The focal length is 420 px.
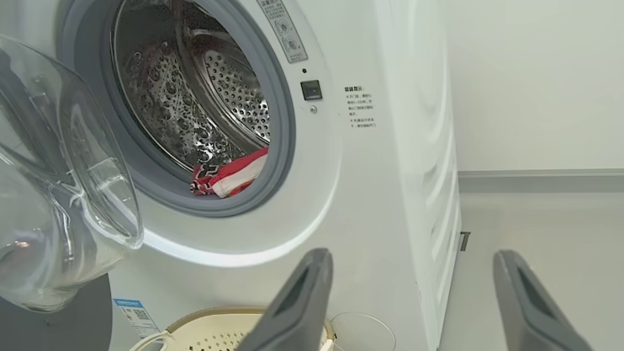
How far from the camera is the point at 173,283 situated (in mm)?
624

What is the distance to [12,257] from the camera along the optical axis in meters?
0.344

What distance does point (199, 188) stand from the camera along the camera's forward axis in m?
0.570

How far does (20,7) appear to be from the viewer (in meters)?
0.511

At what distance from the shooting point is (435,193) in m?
0.563

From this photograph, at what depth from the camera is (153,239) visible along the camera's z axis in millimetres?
598

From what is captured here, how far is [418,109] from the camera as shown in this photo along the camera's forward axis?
48.6 centimetres

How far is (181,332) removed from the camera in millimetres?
595

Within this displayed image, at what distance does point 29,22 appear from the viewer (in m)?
0.520
